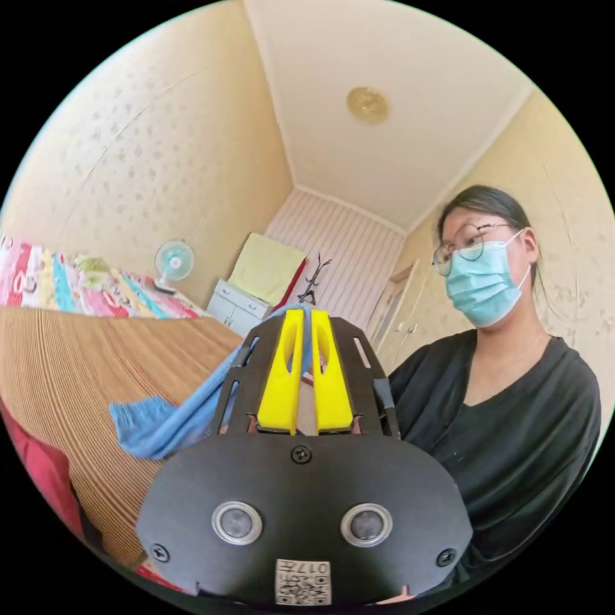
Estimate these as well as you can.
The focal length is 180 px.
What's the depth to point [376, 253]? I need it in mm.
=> 3309 millimeters.
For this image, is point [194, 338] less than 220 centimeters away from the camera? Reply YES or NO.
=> YES.
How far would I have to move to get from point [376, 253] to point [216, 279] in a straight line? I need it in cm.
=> 303 centimeters.
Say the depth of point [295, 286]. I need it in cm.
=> 330 centimeters.
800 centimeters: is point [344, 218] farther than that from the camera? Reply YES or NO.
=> NO.
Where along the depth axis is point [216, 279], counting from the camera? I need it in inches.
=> 112 inches.
